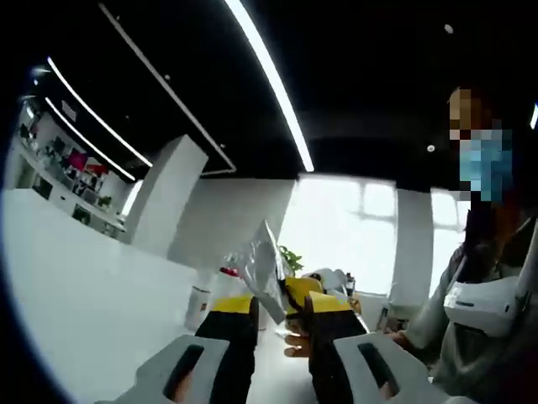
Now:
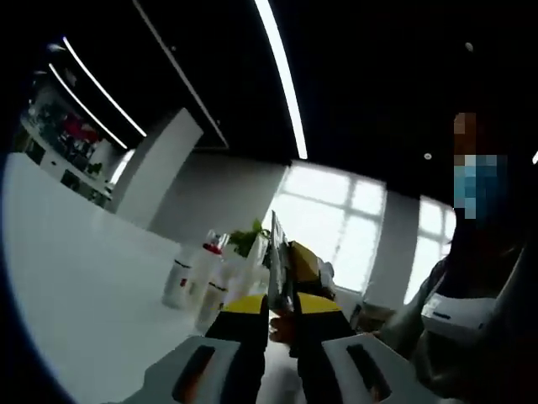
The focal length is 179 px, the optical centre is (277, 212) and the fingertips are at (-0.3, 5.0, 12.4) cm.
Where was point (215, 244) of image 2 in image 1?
[231, 267]
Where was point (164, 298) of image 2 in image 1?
[186, 324]
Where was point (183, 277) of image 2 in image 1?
[203, 302]
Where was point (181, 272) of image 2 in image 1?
[200, 297]
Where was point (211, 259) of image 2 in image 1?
[229, 282]
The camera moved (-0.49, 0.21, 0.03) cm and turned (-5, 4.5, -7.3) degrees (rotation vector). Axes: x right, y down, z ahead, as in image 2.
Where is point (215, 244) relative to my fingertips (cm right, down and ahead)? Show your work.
Match in image 1: (231, 267)
Lens distortion: small
Without the rotation = (231, 267) rotated by (5, -4.5, 7.3) degrees = (211, 244)
Disparity in x = 211 - 215 = -4 px, too small to triangulate
Estimated depth ~ 35.3 cm
Right of the camera ~ -12.9 cm
Down from the camera ~ 6.7 cm
Offset = (right, down, depth) - fingertips = (-12.9, 6.7, 35.3) - (-0.3, 5.0, 12.4) = (-12.6, 1.7, 22.9) cm
Would closing now pinch that exact spot? no
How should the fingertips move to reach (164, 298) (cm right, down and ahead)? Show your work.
Match in image 1: (186, 324)
Lens distortion: too large to triangulate
Estimated depth ~ 23.5 cm
Right of the camera ~ -19.5 cm
Down from the camera ~ 14.8 cm
Offset = (right, down, depth) - fingertips = (-19.5, 14.8, 23.5) - (-0.3, 5.0, 12.4) = (-19.2, 9.8, 11.1) cm
Would closing now pinch that exact spot? no
